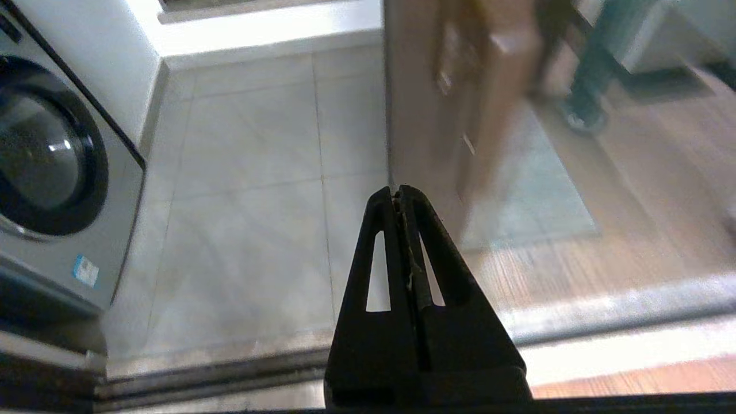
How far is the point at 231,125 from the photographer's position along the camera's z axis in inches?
61.44

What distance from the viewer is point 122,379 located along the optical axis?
3.524 ft

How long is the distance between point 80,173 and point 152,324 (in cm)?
51.3

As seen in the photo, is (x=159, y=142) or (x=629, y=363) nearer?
(x=629, y=363)

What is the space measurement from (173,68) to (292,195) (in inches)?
37.22

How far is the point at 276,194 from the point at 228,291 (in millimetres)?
381

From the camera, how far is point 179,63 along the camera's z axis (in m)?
1.74

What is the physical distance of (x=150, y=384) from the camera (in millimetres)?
1071

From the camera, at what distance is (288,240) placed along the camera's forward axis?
129.1cm

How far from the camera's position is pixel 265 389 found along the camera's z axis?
108.6cm

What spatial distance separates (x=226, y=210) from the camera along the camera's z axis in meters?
1.36

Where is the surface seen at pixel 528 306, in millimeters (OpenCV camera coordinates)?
(472, 294, 1112)

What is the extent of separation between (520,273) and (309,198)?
29.57 inches

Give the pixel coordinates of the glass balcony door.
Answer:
(455, 104)

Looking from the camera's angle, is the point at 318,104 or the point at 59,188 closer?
the point at 59,188

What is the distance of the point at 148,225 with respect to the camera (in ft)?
4.44

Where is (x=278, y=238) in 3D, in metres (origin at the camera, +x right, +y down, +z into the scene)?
(-0.323, 0.104, 1.296)

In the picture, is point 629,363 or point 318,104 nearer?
point 629,363
